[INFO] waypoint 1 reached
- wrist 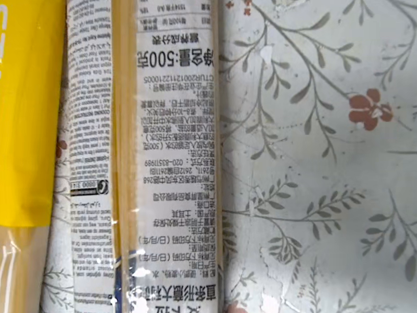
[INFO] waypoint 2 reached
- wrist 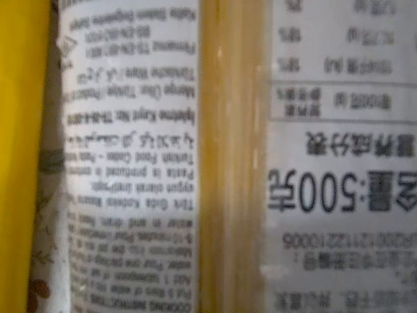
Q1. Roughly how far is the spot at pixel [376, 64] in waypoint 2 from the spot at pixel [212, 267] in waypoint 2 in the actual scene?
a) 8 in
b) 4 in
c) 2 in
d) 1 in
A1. c

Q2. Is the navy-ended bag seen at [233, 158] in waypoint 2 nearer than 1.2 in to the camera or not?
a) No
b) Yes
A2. a

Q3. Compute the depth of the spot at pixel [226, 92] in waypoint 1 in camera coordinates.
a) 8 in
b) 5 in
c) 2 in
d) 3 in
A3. a

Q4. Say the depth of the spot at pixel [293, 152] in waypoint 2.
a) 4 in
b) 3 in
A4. b

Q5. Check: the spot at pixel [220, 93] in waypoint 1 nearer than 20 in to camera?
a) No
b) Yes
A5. b

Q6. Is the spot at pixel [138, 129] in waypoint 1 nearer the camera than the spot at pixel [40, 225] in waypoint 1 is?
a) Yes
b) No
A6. a

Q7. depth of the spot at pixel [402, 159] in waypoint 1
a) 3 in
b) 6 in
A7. b

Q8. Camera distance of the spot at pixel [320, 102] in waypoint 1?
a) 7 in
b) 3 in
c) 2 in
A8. a

